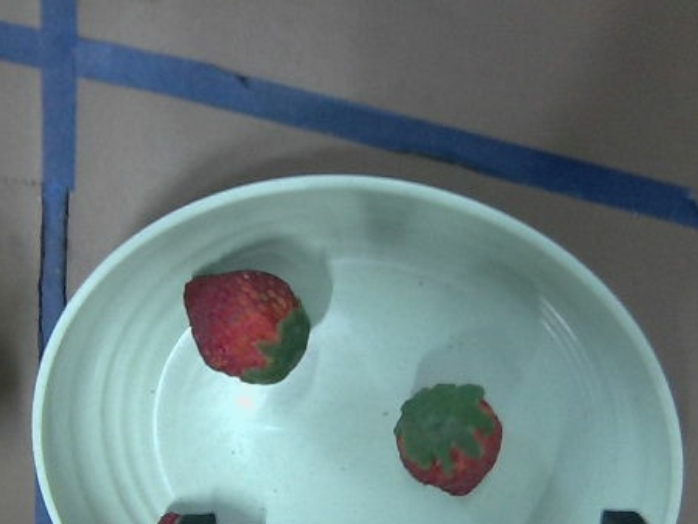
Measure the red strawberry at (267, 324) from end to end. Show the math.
Physical span ≈ 3.2 cm
Edge pixels: (193, 334), (308, 320)
Apparent span = √((308 − 193)² + (334 − 320)²) = 116 px
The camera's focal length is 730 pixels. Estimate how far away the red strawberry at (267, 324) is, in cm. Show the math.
Distance = focal length × physical span / apparent span = 730 × 3.2 / 116 = 20.1 cm
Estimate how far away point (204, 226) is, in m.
0.19
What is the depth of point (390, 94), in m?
0.19
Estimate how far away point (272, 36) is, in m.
0.19
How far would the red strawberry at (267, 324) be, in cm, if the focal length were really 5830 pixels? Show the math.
Distance = focal length × physical span / apparent span = 5830 × 3.2 / 116 = 160.8 cm
